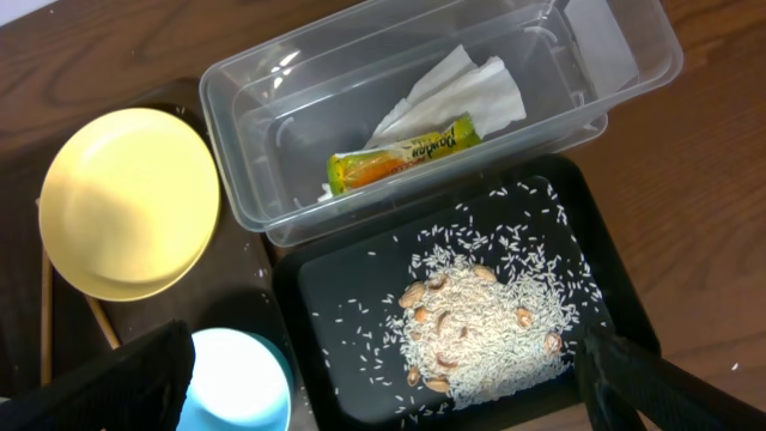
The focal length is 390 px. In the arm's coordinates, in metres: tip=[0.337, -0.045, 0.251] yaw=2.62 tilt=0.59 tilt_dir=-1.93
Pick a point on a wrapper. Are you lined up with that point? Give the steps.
Wrapper: at (407, 157)
Going straight down, the gripper lands at: (411, 297)
Offset right in the picture ≈ -0.002 m
Offset up in the picture ≈ 0.116 m
Picture right, in the arm's axes = (cos(yaw), sin(yaw)) = (cos(2.62), sin(2.62)) = (-0.867, 0.498)
Picture up, in the arm's axes = (-sin(yaw), cos(yaw)) = (-0.498, -0.867)
Move = offset right × picture right + offset up × picture up = -0.002 × (-0.867, 0.498) + 0.116 × (-0.498, -0.867) = (-0.056, -0.102) m
New position = tip + move = (0.337, -0.045) + (-0.056, -0.102) = (0.281, -0.147) m
Distance to move = √((-0.056)² + (-0.102)²) = 0.116 m
Lined up (within 0.02 m)? 0.116 ≥ 0.02, so no
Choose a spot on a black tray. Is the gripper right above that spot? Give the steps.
Black tray: at (348, 287)
Going straight down, the gripper lands at: (411, 297)
Offset right in the picture ≈ -0.056 m
Offset up in the picture ≈ 0.008 m
Picture right, in the arm's axes = (cos(yaw), sin(yaw)) = (cos(2.62), sin(2.62)) = (-0.867, 0.498)
Picture up, in the arm's axes = (-sin(yaw), cos(yaw)) = (-0.498, -0.867)
Move = offset right × picture right + offset up × picture up = -0.056 × (-0.867, 0.498) + 0.008 × (-0.498, -0.867) = (0.045, -0.035) m
New position = tip + move = (0.337, -0.045) + (0.045, -0.035) = (0.382, -0.080) m
Distance to move = √(0.045² + (-0.035)²) = 0.057 m
Lined up (within 0.02 m)? 0.057 ≥ 0.02, so no
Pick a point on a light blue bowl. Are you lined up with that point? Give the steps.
Light blue bowl: at (241, 377)
Going straight down, the gripper lands at: (411, 297)
Offset right in the picture ≈ -0.153 m
Offset up in the picture ≈ -0.074 m
Picture right, in the arm's axes = (cos(yaw), sin(yaw)) = (cos(2.62), sin(2.62)) = (-0.867, 0.498)
Picture up, in the arm's axes = (-sin(yaw), cos(yaw)) = (-0.498, -0.867)
Move = offset right × picture right + offset up × picture up = -0.153 × (-0.867, 0.498) + (-0.074) × (-0.498, -0.867) = (0.170, -0.012) m
New position = tip + move = (0.337, -0.045) + (0.170, -0.012) = (0.507, -0.057) m
Distance to move = √(0.170² + (-0.012)²) = 0.170 m
Lined up (within 0.02 m)? 0.170 ≥ 0.02, so no
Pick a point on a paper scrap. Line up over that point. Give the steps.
Paper scrap: at (461, 89)
Going straight down, the gripper lands at: (411, 297)
Offset right in the picture ≈ 0.043 m
Offset up in the picture ≈ 0.177 m
Picture right, in the arm's axes = (cos(yaw), sin(yaw)) = (cos(2.62), sin(2.62)) = (-0.867, 0.498)
Picture up, in the arm's axes = (-sin(yaw), cos(yaw)) = (-0.498, -0.867)
Move = offset right × picture right + offset up × picture up = 0.043 × (-0.867, 0.498) + 0.177 × (-0.498, -0.867) = (-0.125, -0.132) m
New position = tip + move = (0.337, -0.045) + (-0.125, -0.132) = (0.212, -0.177) m
Distance to move = √((-0.125)² + (-0.132)²) = 0.182 m
Lined up before the move (within 0.02 m)? 0.182 ≥ 0.02, so no
